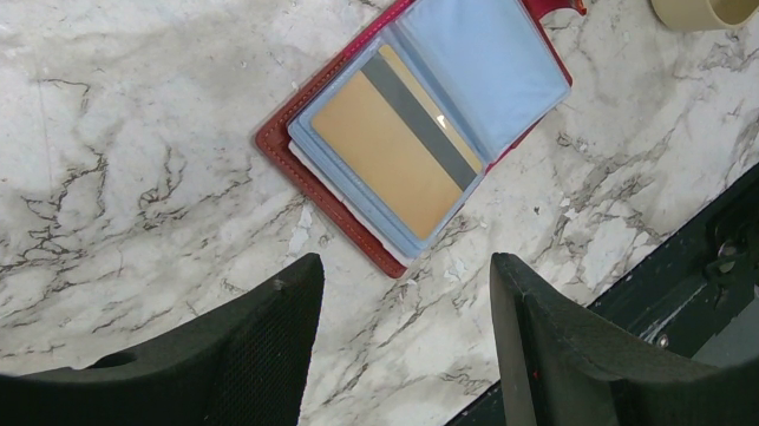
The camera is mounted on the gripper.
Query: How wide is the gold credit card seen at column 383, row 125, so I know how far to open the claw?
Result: Somewhere near 53 millimeters.
